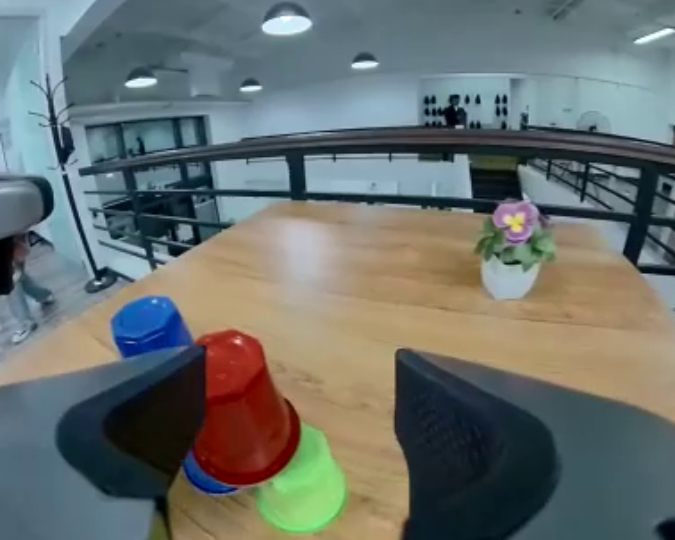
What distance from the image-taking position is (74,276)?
76.47 inches

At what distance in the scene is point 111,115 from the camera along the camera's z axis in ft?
11.403

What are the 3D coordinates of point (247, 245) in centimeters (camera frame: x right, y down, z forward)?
(-21.1, -5.4, 61.0)

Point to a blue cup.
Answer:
[190, 474]

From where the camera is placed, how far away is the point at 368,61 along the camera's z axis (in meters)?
4.310

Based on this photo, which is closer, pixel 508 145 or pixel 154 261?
pixel 508 145

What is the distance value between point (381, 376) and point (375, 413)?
4.8 cm

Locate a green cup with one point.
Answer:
(304,490)

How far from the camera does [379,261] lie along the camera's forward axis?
1.745ft

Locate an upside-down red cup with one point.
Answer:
(245, 410)

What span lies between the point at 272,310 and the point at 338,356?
13.3 centimetres

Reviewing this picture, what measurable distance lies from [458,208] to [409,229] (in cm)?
33.7

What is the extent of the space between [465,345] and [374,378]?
0.127 meters

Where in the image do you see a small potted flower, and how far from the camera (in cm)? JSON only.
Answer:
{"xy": [511, 254], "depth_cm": 35.2}

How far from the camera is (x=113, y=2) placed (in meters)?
0.880

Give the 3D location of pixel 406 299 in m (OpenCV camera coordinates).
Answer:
(0.107, 0.047, 0.428)

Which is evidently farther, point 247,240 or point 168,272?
point 247,240

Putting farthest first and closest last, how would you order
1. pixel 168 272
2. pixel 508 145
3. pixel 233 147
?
pixel 233 147 > pixel 508 145 > pixel 168 272

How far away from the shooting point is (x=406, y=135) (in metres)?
0.817

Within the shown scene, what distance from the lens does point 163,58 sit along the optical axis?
11.586 feet

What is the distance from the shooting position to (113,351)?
30.6 centimetres
